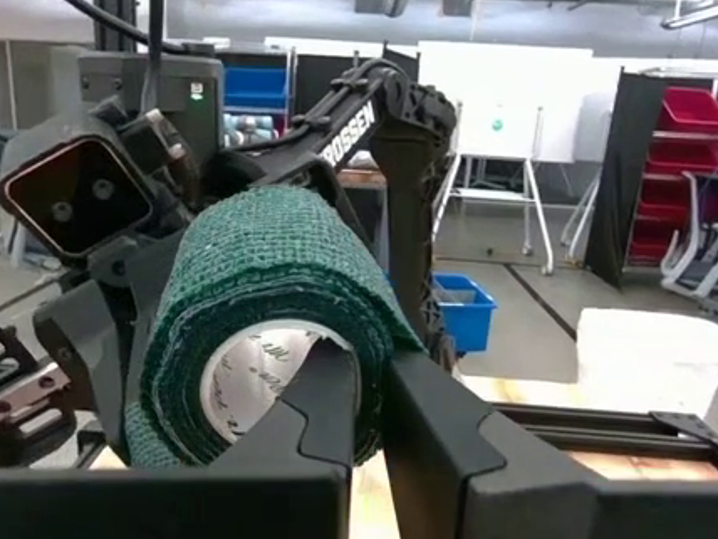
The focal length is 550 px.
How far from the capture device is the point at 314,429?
0.066 m

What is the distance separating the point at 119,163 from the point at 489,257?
15.643ft

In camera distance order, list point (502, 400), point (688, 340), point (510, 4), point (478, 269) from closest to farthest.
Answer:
1. point (502, 400)
2. point (688, 340)
3. point (478, 269)
4. point (510, 4)

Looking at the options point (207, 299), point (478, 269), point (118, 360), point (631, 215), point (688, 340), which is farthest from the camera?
point (478, 269)

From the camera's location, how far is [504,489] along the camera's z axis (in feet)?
0.178

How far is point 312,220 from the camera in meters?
0.113

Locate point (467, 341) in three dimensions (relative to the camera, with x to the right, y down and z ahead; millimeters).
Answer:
(411, 277, 2130)

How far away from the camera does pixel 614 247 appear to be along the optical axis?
4.111 meters

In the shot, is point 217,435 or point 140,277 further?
point 140,277

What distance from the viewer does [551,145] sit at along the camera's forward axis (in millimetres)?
4328

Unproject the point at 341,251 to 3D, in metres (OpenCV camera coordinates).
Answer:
(-0.004, -0.004, 0.103)

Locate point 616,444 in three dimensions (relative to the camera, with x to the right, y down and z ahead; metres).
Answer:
(0.306, 0.209, 0.673)

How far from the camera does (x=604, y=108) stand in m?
4.275

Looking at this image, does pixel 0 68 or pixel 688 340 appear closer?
pixel 688 340

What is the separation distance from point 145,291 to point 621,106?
4.512 metres

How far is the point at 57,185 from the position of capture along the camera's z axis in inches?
7.83

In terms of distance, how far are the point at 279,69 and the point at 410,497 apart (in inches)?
167.00

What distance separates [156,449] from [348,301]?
50 millimetres

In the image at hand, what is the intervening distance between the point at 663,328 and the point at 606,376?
24.2cm

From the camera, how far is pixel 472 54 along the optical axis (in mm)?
4203

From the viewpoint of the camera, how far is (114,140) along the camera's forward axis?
0.665 ft

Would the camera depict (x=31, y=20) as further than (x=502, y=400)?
Yes

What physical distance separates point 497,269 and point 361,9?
2658 millimetres
